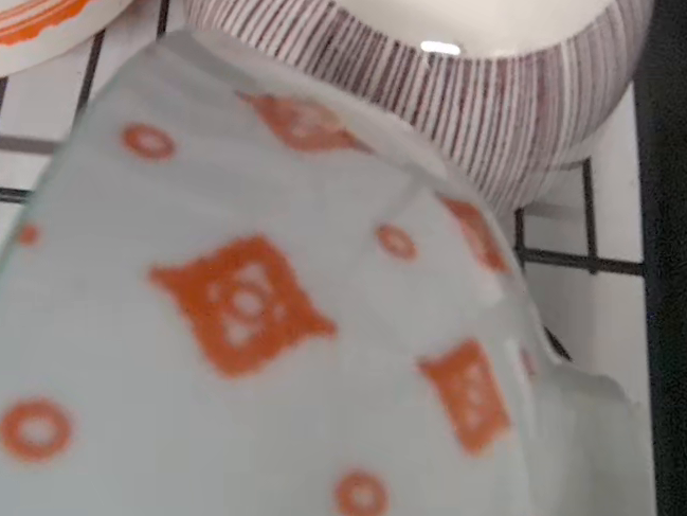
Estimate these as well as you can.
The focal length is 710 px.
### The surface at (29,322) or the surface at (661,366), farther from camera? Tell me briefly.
The surface at (661,366).

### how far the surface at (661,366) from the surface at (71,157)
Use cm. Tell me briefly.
Roughly 14.6 cm.

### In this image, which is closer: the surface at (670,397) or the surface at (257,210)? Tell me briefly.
That's the surface at (257,210).

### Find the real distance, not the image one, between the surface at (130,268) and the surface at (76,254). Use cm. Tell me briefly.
That's roughly 0.4 cm.

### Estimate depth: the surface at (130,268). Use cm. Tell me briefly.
It's roughly 5.5 cm from the lens.

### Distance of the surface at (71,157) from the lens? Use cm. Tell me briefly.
Its depth is about 5.9 cm.

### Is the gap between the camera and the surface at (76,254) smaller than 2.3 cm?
No.

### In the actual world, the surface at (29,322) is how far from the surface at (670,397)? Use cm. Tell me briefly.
I get 14.9 cm.

